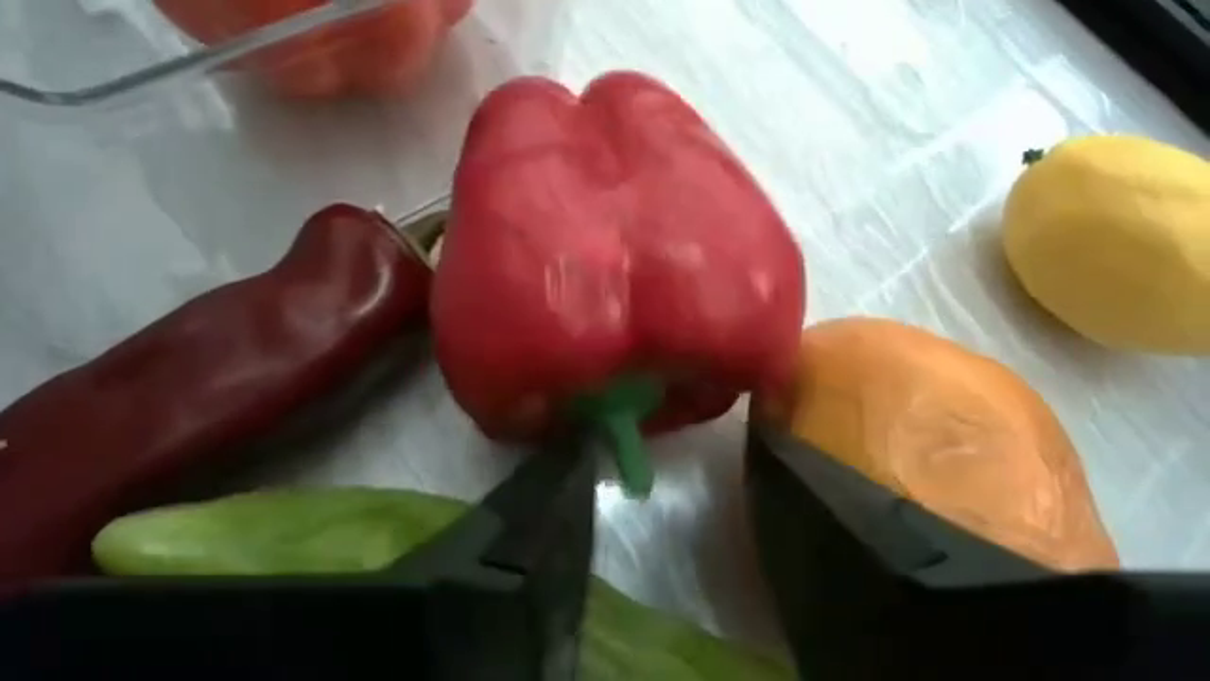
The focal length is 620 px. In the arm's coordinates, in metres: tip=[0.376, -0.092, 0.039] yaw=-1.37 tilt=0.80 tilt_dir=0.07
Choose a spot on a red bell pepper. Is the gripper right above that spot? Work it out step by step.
Red bell pepper: at (615, 265)
Where the gripper would land: (623, 499)
Offset right in the picture ≈ -0.013 m
Offset up in the picture ≈ 0.023 m
Picture right, in the arm's axes = (cos(yaw), sin(yaw)) = (cos(-1.37), sin(-1.37)) = (0.199, -0.980)
Picture up, in the arm's axes = (-sin(yaw), cos(yaw)) = (0.980, 0.199)
Move = offset right · picture right + offset up · picture up = -0.013 · (0.199, -0.980) + 0.023 · (0.980, 0.199) = (0.020, 0.017) m
New position = tip + move = (0.376, -0.092) + (0.020, 0.017) = (0.396, -0.075) m
Length of the move = √(0.020² + 0.017²) = 0.026 m
Lined up (within 0.02 m)? 0.026 ≥ 0.02, so no
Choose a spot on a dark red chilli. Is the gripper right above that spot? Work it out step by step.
Dark red chilli: at (199, 386)
Where the gripper would land: (623, 499)
Offset right in the picture ≈ -0.086 m
Offset up in the picture ≈ 0.010 m
Picture right, in the arm's axes = (cos(yaw), sin(yaw)) = (cos(-1.37), sin(-1.37)) = (0.199, -0.980)
Picture up, in the arm's axes = (-sin(yaw), cos(yaw)) = (0.980, 0.199)
Move = offset right · picture right + offset up · picture up = -0.086 · (0.199, -0.980) + 0.010 · (0.980, 0.199) = (-0.007, 0.086) m
New position = tip + move = (0.376, -0.092) + (-0.007, 0.086) = (0.369, -0.006) m
Length of the move = √((-0.007)² + 0.086²) = 0.086 m
Lined up (within 0.02 m)? 0.086 ≥ 0.02, so no
